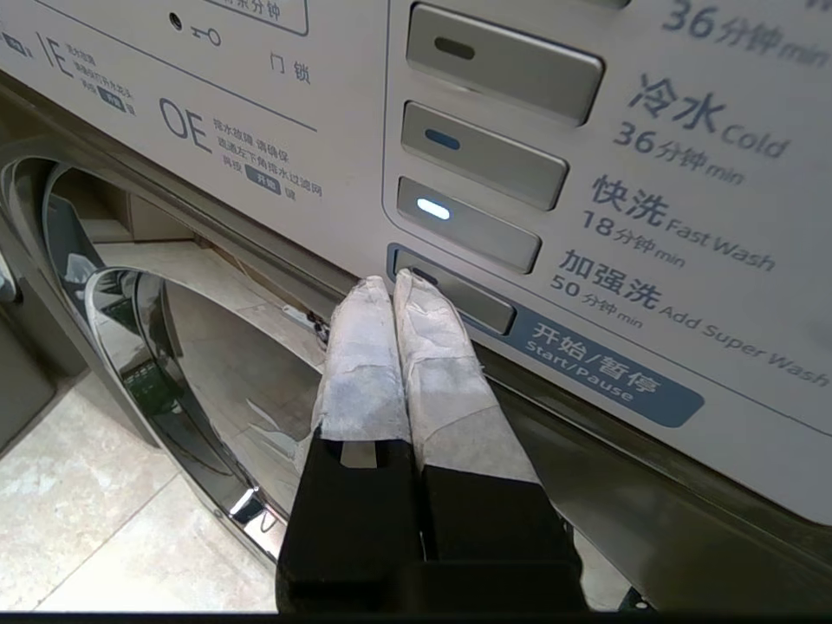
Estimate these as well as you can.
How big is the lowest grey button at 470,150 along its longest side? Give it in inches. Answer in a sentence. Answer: The longest visible dimension of the lowest grey button at 470,150 is 1.3 in.
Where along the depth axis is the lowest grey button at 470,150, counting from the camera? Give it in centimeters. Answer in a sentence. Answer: From where the picture was taken, the lowest grey button at 470,150 is about 10.6 cm away.
